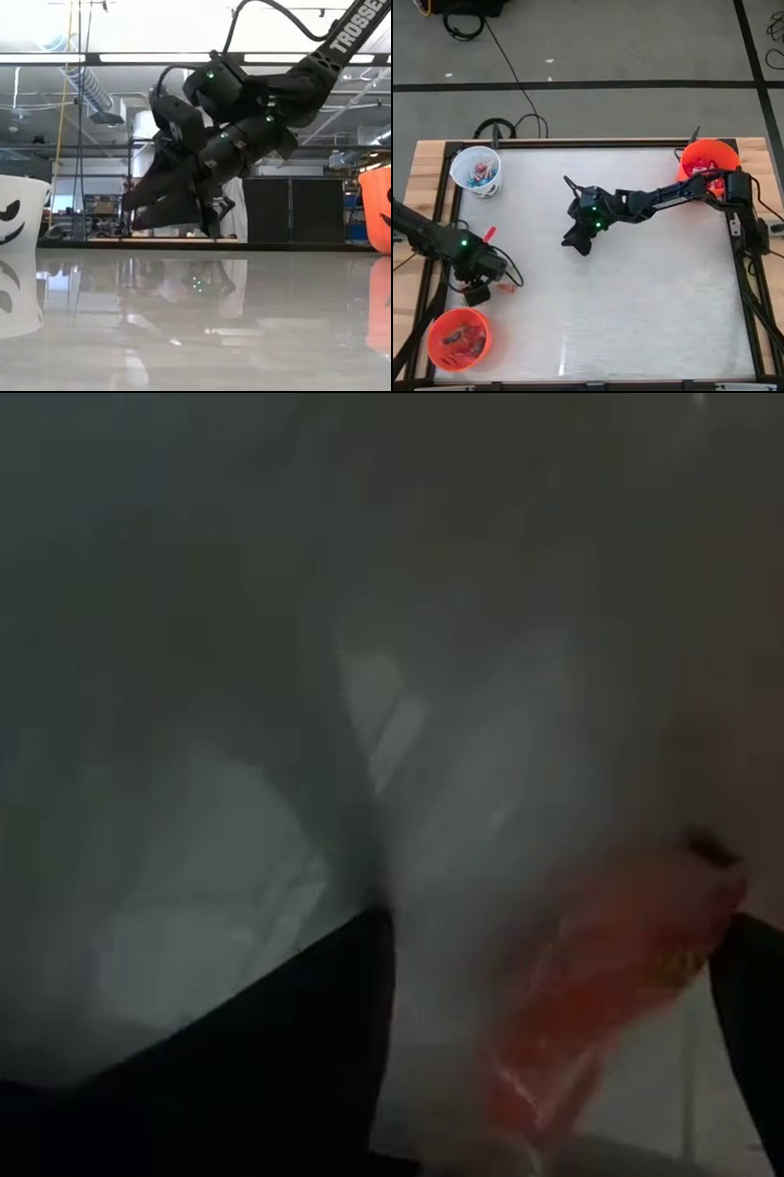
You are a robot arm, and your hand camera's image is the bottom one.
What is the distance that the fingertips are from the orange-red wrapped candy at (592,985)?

0.8 centimeters.

